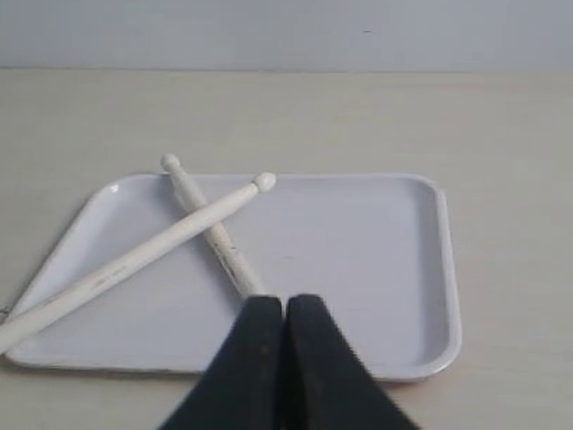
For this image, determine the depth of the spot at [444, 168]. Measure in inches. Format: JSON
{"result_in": 21.0}
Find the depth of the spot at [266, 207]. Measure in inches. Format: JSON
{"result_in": 19.8}
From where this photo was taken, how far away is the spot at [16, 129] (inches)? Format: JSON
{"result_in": 25.9}
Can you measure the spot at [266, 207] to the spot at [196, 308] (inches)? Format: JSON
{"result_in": 4.3}
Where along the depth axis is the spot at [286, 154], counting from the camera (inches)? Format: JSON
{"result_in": 22.4}
